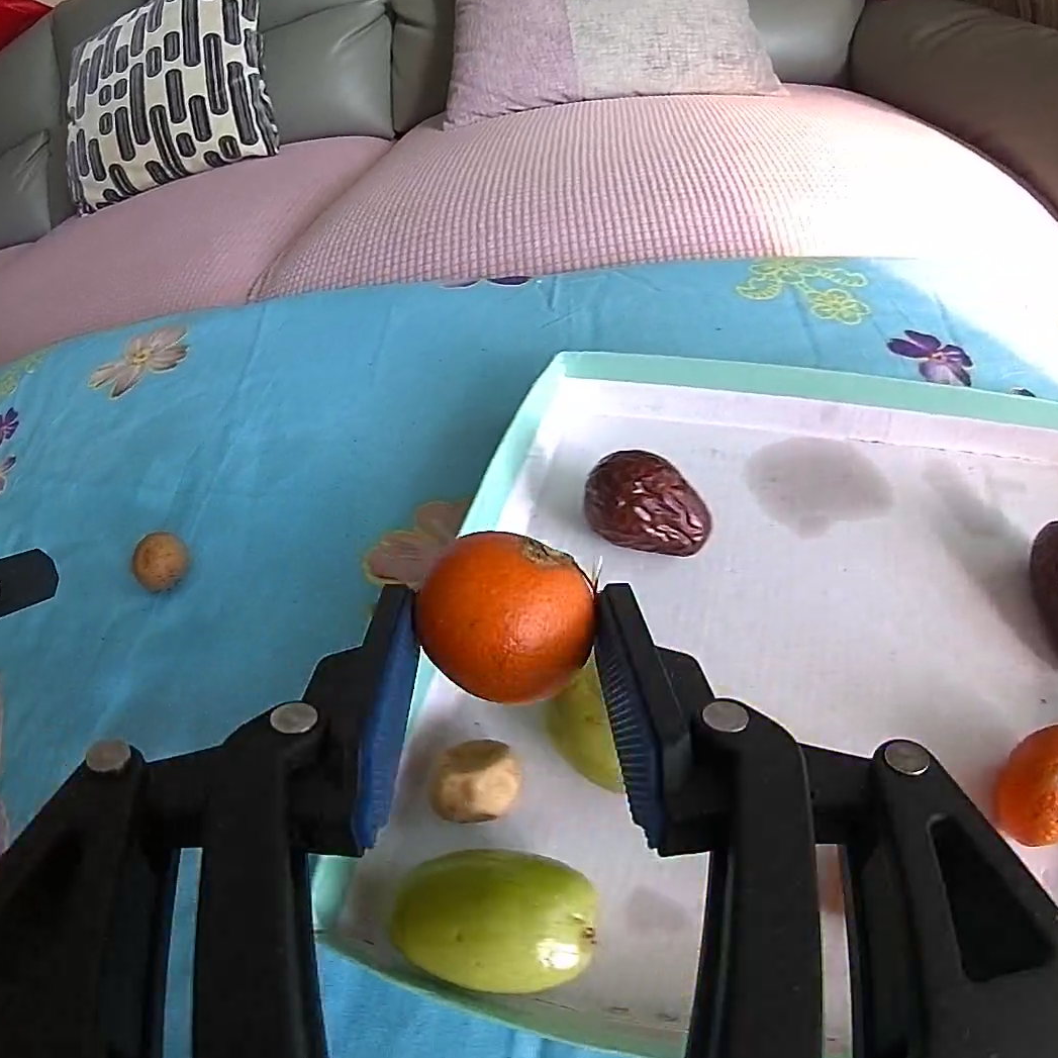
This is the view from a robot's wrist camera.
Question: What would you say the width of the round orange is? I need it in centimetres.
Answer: 3.3 cm

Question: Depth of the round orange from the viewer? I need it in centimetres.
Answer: 10.4 cm

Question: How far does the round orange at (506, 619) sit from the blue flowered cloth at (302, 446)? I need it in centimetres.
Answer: 21.4 cm

